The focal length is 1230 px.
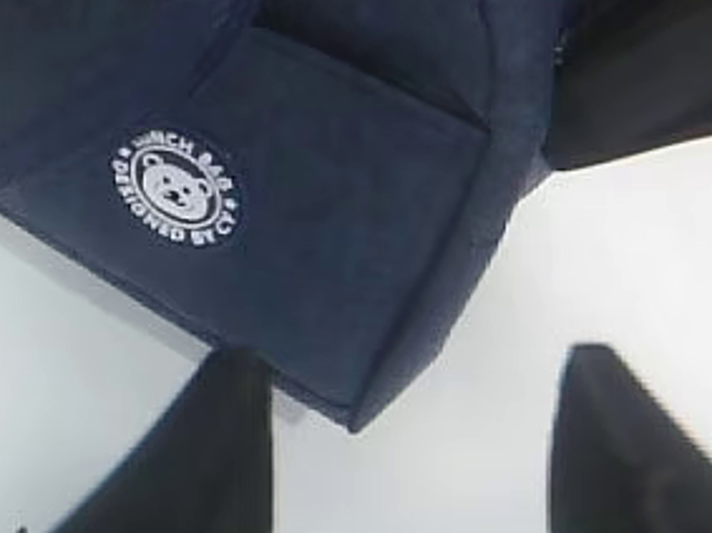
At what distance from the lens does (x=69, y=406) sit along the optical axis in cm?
34.6

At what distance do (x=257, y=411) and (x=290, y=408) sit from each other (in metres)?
0.247

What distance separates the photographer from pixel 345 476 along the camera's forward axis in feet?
1.148

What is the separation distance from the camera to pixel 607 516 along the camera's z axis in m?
0.098

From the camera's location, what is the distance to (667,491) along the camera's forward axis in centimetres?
9.2

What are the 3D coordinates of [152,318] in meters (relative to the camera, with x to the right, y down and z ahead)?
(-0.058, 0.014, 0.358)

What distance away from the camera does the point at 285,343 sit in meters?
0.264

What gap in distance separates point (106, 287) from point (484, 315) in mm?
111

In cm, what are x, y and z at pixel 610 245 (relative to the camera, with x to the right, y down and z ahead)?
(8.0, -0.7, 38.9)

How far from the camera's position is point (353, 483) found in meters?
0.349

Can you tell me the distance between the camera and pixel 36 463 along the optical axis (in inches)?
13.35

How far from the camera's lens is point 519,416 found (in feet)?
1.194

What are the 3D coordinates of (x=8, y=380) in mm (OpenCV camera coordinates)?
(-94, 30, 346)

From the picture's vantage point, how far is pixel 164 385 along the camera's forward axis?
352 mm
